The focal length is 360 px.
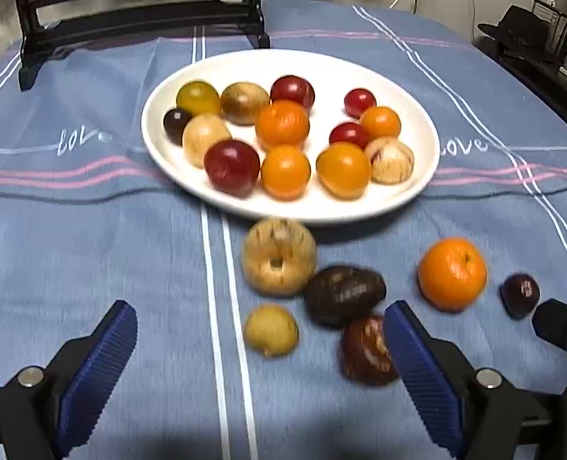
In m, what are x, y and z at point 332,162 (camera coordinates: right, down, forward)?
(0.035, -0.047, 0.250)

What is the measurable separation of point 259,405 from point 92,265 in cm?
13.6

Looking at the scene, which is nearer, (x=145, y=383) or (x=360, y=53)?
(x=145, y=383)

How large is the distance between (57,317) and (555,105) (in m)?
1.280

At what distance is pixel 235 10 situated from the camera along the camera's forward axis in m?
0.460

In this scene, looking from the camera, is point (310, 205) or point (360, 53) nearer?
point (310, 205)

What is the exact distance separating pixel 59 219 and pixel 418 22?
0.697 m

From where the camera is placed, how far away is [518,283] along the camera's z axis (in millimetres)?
207

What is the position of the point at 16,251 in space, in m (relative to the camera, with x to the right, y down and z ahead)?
(-0.188, 0.019, 0.207)

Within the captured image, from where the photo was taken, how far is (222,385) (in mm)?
175

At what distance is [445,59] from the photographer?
481mm

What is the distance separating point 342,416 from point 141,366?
4.29 inches

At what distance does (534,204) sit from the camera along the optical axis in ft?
0.943

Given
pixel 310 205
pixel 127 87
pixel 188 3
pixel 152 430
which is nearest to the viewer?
pixel 152 430

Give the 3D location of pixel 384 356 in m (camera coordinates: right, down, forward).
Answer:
(0.052, 0.065, 0.174)

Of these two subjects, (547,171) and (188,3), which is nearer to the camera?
(547,171)

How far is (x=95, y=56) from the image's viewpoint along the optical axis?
0.411 m

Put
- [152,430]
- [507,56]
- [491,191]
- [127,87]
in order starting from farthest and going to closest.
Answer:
[507,56] → [127,87] → [491,191] → [152,430]

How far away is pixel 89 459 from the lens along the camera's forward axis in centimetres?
13.5

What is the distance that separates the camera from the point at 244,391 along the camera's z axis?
0.175 meters

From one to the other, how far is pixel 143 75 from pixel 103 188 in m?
0.194

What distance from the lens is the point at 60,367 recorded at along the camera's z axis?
73 mm
